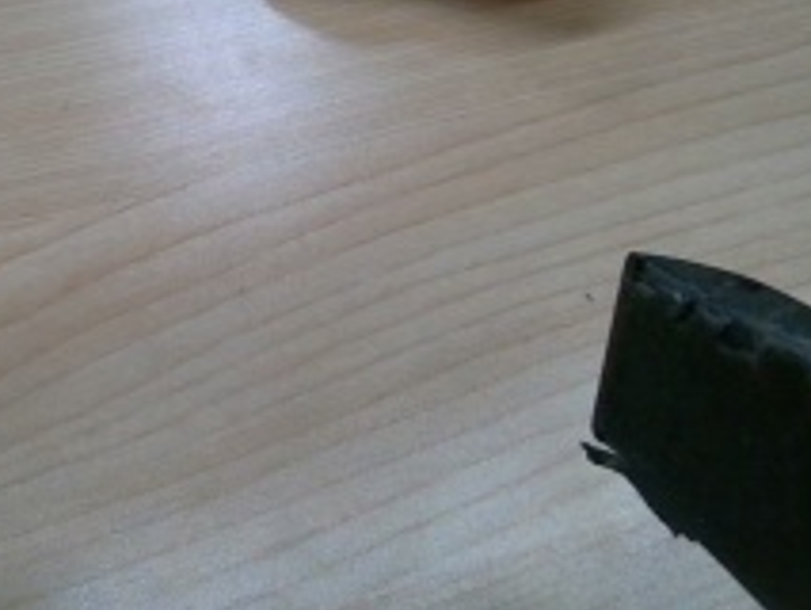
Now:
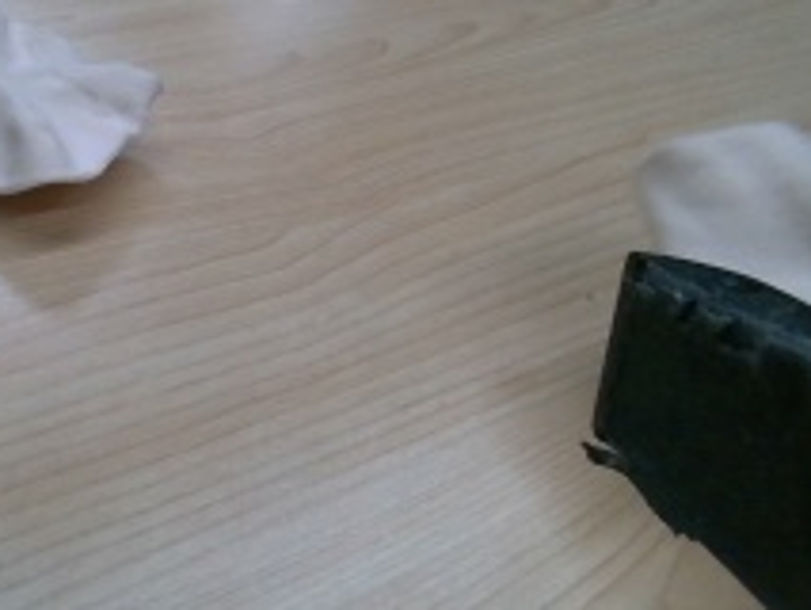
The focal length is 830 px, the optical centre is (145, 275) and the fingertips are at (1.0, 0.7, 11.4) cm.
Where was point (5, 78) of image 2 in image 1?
out of view
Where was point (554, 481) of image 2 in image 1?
out of view
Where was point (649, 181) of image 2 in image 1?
out of view
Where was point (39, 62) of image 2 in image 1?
out of view
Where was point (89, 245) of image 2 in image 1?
[623, 33]
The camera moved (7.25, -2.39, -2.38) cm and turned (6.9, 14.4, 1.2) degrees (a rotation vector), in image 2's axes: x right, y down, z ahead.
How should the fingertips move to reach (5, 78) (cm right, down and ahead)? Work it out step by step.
Match in image 1: out of view, so can't triangulate
Estimated depth ≈ 26.0 cm
Right of the camera = (x - centre x) × depth / focal length = (5 - 145) × 26.0 / 830 = -4.4 cm
Down from the camera = (y - centre y) × depth / focal length = (78 - 275) × 26.0 / 830 = -6.2 cm
Offset = (right, down, depth) - fingertips = (-4.4, -6.2, 26.0) - (1.0, 0.7, 11.4) = (-5.4, -6.9, 14.6) cm
Between the fingers? no
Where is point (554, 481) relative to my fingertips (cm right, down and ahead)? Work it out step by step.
Match in image 1: out of view, so can't triangulate
Estimated depth ≈ 18.7 cm
Right of the camera = (x - centre x) × depth / focal length = (554 - 145) × 18.7 / 830 = 9.2 cm
Down from the camera = (y - centre y) × depth / focal length = (481 - 275) × 18.7 / 830 = 4.6 cm
Offset = (right, down, depth) - fingertips = (9.2, 4.6, 18.7) - (1.0, 0.7, 11.4) = (8.2, 3.9, 7.3) cm
Between the fingers? no
